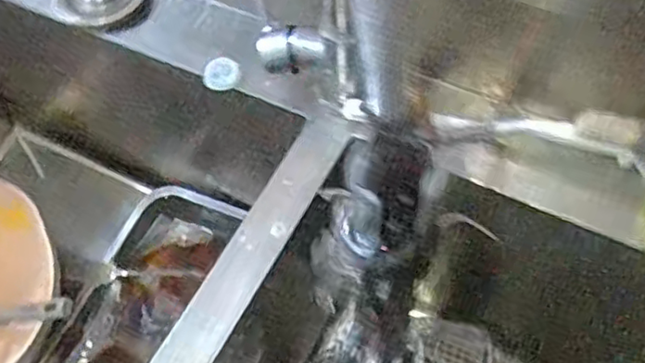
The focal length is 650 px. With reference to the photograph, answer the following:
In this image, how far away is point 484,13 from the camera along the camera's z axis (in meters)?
0.535

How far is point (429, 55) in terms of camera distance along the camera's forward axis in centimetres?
53.7

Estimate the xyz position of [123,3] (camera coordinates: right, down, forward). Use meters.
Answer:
(-0.194, -0.174, 0.634)

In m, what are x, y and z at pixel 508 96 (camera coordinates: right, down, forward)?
(0.153, -0.070, 0.536)

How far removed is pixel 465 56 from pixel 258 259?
0.238m

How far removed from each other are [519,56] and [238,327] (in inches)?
12.29

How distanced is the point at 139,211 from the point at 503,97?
460mm

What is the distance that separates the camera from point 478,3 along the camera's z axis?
0.535 metres

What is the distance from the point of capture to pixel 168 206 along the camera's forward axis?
793 millimetres

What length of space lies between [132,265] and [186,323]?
0.330m

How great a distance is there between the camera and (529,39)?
0.533 m

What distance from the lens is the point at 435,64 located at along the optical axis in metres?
0.538

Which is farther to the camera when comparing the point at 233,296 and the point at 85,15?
the point at 85,15

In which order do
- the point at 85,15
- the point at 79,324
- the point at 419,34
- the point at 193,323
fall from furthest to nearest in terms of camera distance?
the point at 79,324
the point at 85,15
the point at 419,34
the point at 193,323

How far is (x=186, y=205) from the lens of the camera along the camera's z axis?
800mm

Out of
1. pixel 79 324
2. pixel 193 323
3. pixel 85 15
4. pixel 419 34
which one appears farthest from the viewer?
pixel 79 324

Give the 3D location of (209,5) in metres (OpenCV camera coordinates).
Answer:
(-0.109, -0.170, 0.627)

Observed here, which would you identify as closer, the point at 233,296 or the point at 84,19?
the point at 233,296

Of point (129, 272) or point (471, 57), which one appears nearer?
point (471, 57)

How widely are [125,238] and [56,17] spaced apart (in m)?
0.267

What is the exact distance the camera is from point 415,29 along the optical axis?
537mm

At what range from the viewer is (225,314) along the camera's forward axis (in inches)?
18.59

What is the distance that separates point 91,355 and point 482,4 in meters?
0.537
